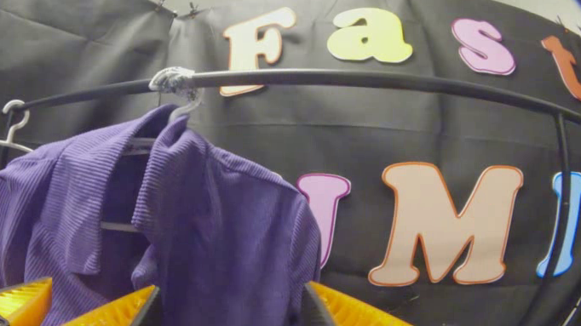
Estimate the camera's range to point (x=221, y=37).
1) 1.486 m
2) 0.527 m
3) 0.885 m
3
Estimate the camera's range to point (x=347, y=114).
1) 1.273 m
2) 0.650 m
2
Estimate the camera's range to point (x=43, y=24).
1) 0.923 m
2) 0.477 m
2
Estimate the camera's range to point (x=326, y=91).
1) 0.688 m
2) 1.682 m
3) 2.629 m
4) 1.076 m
1
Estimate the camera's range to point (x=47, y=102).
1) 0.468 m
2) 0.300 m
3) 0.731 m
2
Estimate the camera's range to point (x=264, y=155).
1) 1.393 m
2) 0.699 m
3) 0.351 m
2
